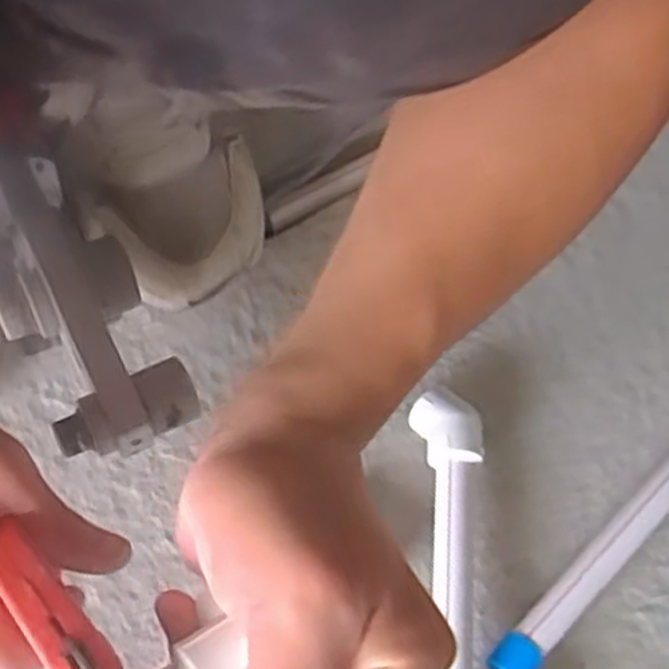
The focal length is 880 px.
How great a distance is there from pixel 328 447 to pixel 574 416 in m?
0.327

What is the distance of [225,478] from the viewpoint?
0.837 ft

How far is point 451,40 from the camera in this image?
0.650ft

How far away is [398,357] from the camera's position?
0.972 feet

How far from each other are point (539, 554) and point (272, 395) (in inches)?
11.29

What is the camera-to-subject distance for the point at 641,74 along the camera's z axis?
0.328 m

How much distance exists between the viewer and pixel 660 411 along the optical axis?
573mm

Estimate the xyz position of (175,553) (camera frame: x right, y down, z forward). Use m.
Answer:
(-0.089, 0.123, 0.477)

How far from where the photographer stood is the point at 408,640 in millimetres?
241

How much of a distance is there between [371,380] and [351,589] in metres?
0.080

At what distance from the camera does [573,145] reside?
0.322 metres

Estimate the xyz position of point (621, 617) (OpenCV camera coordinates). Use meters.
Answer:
(0.158, 0.161, 0.511)

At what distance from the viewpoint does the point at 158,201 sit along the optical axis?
509 mm

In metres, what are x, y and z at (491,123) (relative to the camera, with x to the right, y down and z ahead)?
(0.049, -0.067, 0.315)

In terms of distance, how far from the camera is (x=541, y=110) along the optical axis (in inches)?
12.44

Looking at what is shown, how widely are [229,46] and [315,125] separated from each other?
39.8cm
